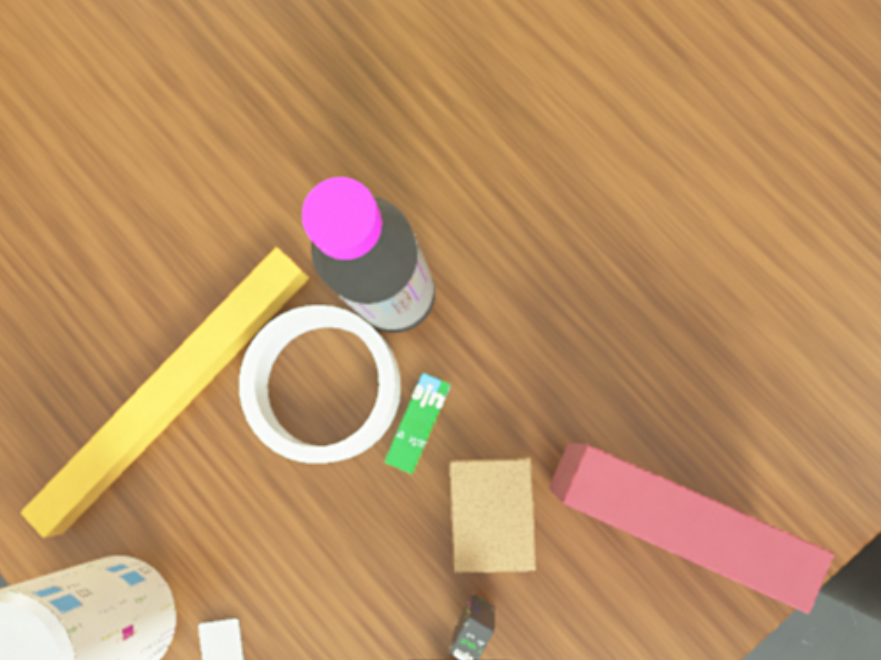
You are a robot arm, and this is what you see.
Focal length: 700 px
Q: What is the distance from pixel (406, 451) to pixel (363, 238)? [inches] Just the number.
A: 6.7
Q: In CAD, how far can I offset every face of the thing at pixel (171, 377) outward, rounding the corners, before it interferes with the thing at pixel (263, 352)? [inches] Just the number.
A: 0.4
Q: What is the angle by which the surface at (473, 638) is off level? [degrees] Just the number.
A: 0
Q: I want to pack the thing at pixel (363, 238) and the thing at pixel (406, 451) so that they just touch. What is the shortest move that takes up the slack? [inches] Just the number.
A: 1.1
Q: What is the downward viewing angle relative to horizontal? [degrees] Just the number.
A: 80
